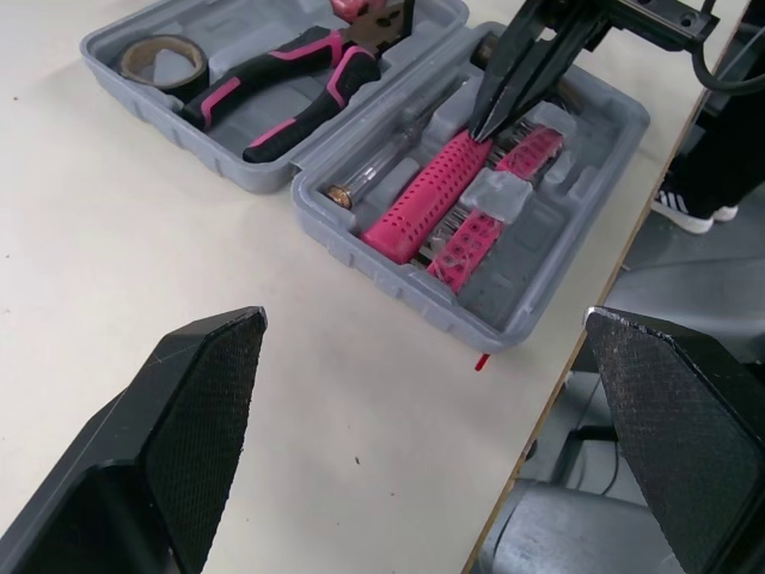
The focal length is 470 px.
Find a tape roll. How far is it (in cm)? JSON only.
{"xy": [136, 59], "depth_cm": 23.2}
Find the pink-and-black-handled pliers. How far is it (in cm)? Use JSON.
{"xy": [352, 48], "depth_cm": 25.5}
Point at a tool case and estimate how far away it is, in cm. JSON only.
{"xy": [495, 311], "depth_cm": 21.0}
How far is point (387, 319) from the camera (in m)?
0.200
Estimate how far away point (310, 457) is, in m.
0.168
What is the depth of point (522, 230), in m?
0.235
